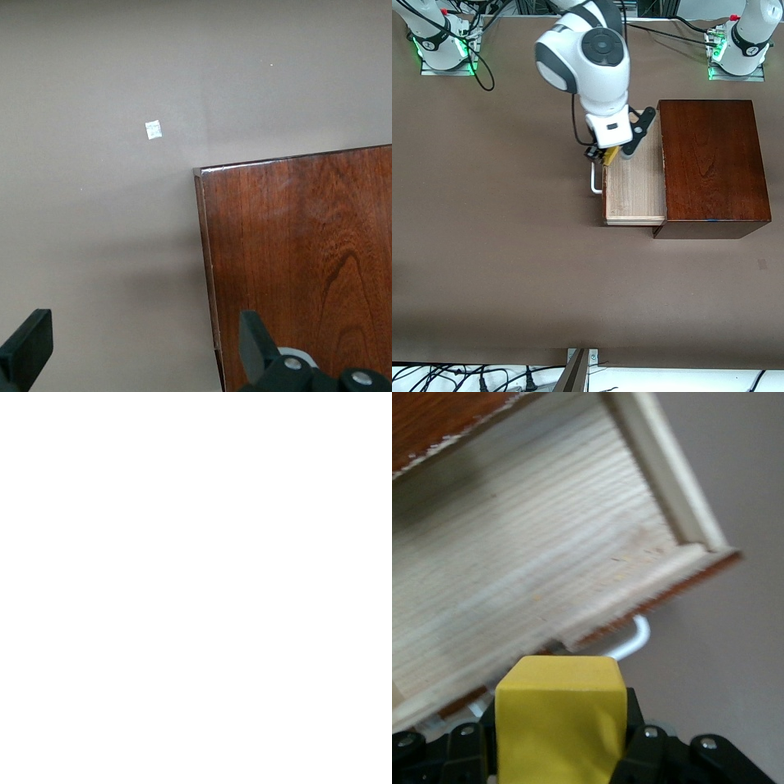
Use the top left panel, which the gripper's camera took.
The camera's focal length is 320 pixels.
> Forward distance along the approach axis, fingertips to the wooden box at (316, 263)?
19.3 cm.
> Left or right: which way must the jaws travel to line up with the wooden box at (316, 263)?
Right.
